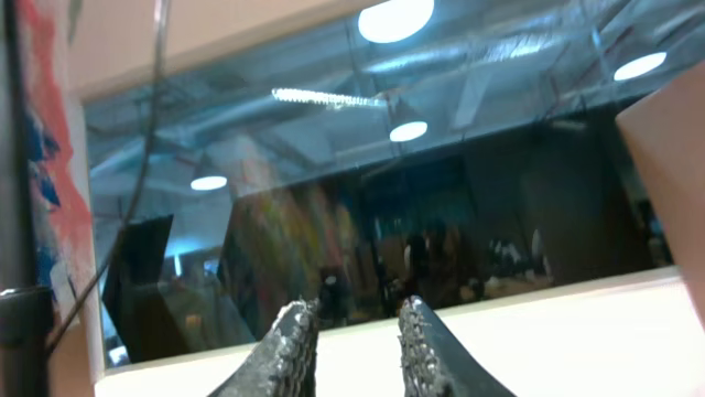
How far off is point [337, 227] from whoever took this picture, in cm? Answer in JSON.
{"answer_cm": 112.8}
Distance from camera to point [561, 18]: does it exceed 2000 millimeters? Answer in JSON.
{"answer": false}
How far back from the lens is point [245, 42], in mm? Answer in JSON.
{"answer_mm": 1133}
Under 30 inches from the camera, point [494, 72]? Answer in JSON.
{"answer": false}
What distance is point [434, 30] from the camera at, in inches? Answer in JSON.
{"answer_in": 45.5}
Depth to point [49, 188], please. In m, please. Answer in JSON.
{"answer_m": 1.060}
